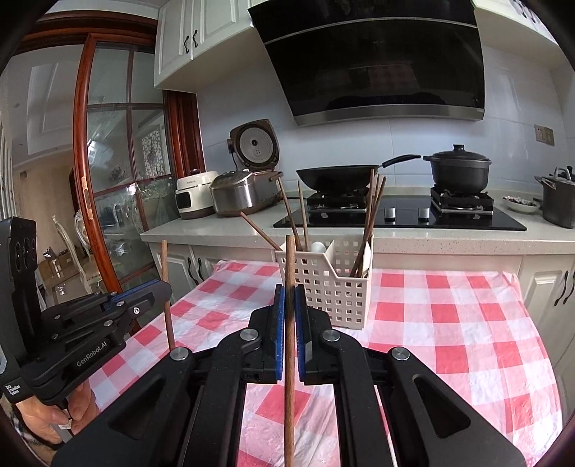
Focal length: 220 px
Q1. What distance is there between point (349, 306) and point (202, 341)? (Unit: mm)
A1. 276

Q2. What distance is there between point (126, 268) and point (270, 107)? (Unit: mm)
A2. 1226

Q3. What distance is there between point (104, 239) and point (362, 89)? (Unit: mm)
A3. 1448

